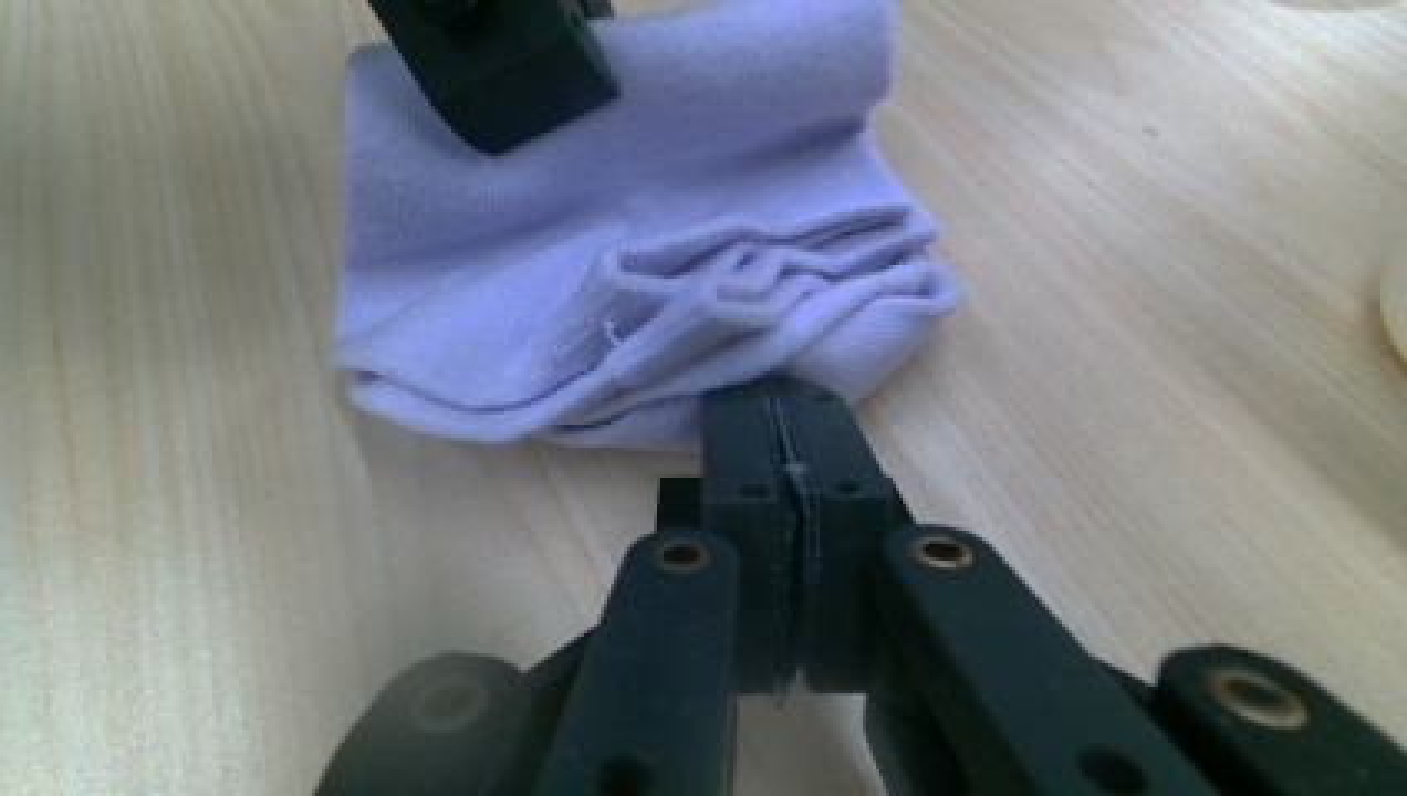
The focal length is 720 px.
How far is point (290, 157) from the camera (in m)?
0.158
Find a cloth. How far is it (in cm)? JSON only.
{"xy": [592, 273], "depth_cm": 9.3}
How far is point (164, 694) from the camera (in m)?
0.099
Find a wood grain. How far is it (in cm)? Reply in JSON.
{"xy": [1139, 419], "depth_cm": 12.0}
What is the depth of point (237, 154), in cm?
15.9
